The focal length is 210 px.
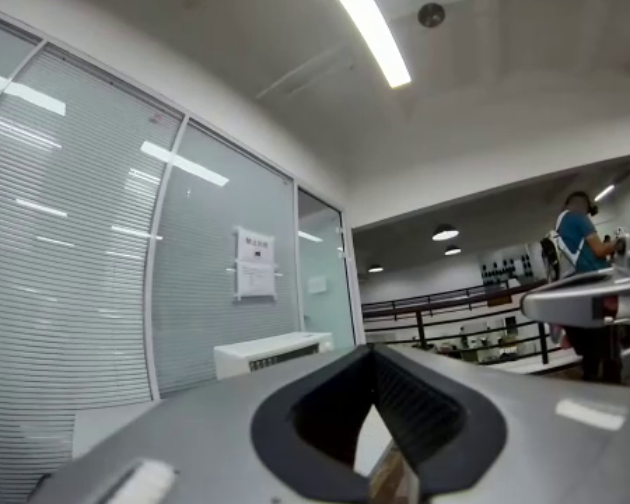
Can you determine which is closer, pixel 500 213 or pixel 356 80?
pixel 356 80

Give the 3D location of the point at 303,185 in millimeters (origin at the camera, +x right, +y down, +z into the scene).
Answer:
(-133, -674, 2098)

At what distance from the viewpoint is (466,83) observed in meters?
1.818

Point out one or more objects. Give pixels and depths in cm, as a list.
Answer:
- oven (275,349): 68.2 cm

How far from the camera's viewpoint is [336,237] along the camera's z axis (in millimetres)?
2555

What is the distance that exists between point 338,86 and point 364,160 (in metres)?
1.090

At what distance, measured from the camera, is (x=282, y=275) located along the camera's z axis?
5.443 ft

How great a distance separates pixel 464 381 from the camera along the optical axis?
53 millimetres

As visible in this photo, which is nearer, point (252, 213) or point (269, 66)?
point (252, 213)

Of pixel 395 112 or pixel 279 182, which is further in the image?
pixel 395 112

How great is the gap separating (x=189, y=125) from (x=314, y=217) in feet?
4.620

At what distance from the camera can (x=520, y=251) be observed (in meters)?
4.473

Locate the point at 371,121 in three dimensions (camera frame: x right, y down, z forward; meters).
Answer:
(0.740, -1.874, 2.595)

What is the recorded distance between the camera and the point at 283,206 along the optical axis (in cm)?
182.9

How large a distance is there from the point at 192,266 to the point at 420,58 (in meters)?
3.001

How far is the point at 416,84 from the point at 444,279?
15.757 ft

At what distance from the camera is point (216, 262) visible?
4.118 ft

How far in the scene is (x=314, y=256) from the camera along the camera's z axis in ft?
6.945
